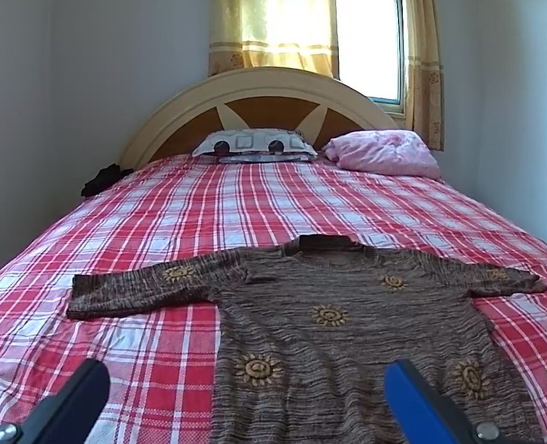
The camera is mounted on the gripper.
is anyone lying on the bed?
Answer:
No, there's nobody on the bed.
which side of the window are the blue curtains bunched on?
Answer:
The curtains aren't blue, they're a yellow-gold colour.
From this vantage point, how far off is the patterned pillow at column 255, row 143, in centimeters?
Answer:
~165.3cm
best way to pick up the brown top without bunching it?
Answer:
Grip both shoulders, lift slowly
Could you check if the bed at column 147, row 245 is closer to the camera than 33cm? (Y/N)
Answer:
N
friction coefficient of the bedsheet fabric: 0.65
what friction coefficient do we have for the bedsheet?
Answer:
0.65
